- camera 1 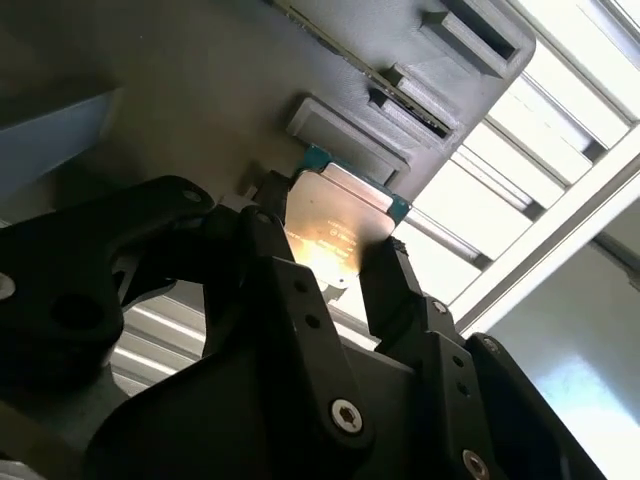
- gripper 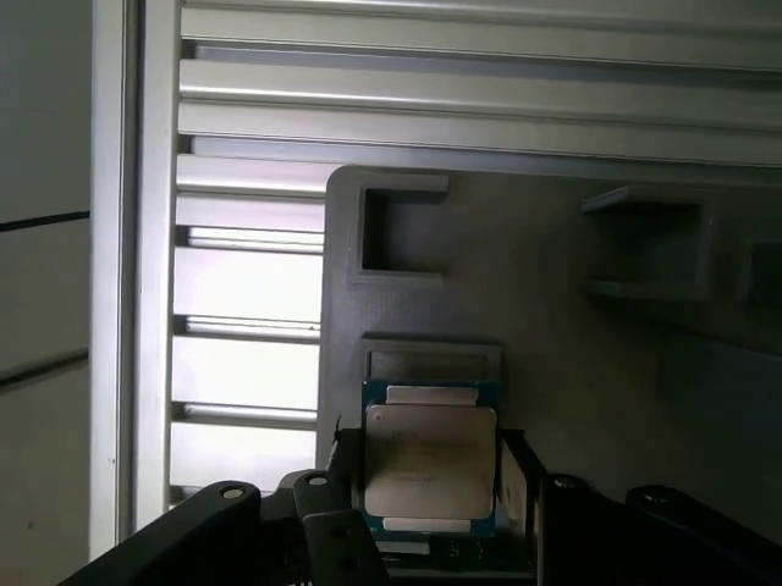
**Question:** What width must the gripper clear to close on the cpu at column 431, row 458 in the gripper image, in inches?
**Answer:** 1.7 inches

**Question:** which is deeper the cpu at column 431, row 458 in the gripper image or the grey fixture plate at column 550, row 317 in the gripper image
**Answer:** The grey fixture plate

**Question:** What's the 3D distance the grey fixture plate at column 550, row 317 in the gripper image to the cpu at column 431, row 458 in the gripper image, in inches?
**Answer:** 3.4 inches

